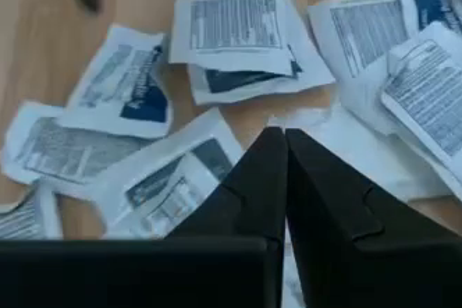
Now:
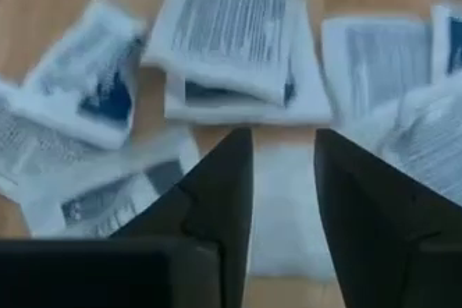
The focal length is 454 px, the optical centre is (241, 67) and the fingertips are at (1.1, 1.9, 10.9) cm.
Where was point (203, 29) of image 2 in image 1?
[213, 30]
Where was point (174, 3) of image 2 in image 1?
[183, 15]
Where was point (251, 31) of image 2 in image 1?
[252, 24]
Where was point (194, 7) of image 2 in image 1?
[200, 15]
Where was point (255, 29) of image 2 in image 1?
[255, 22]
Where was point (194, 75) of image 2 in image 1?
[213, 68]
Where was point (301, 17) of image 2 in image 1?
[290, 7]
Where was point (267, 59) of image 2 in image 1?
[271, 43]
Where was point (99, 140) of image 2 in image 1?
[146, 133]
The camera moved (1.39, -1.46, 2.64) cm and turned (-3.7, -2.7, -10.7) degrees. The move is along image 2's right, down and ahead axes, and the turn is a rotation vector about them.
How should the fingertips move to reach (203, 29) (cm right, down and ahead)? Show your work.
Same point in image 1: (213, 30)
Lens distortion: small
Corrected for the turn = (213, 30) rotated by (3.7, 2.7, 10.7) degrees = (244, -2)
Disparity in x = 244 − 203 = 41 px
Pixels from centre = 244 − 241 = 3 px
Depth = (focal length × move right − pixels from centre × move ahead) ÷ disparity = (454 × 1.39 − 3 × 2.64) ÷ 41 = (631.06 − 7.92) ÷ 41 = 623.14 ÷ 41 = 15.2 cm
Right of the camera = (x − centre x) × depth ÷ focal length = (203 − 241) × 15.2 ÷ 454 = -1.3 cm
Down from the camera = (y − centre y) × depth ÷ focal length = (29 − 67) × 15.2 ÷ 454 = -1.3 cm
Offset = (right, down, depth) − fingertips = (-1.3, -1.3, 15.2) − (1.1, 1.9, 10.9) = (-2.4, -3.2, 4.3) cm
Between the fingers? no
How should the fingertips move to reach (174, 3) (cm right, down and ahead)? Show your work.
Same point in image 1: (183, 15)
Lens distortion: small
Corrected for the turn = (183, 15) rotated by (3.7, 2.7, 10.7) degrees = (217, -22)
Disparity in x = 217 − 174 = 43 px
Pixels from centre = 217 − 241 = -24 px
Depth = (focal length × move right − pixels from centre × move ahead) ÷ disparity = (454 × 1.39 − (-24) × 2.64) ÷ 43 = (631.06 − (-63.36)) ÷ 43 = 694.42 ÷ 43 = 16.1 cm
Right of the camera = (x − centre x) × depth ÷ focal length = (174 − 241) × 16.1 ÷ 454 = -2.4 cm
Down from the camera = (y − centre y) × depth ÷ focal length = (3 − 67) × 16.1 ÷ 454 = -2.3 cm
Offset = (right, down, depth) − fingertips = (-2.4, -2.3, 16.1) − (1.1, 1.9, 10.9) = (-3.5, -4.2, 5.2) cm
Between the fingers? no
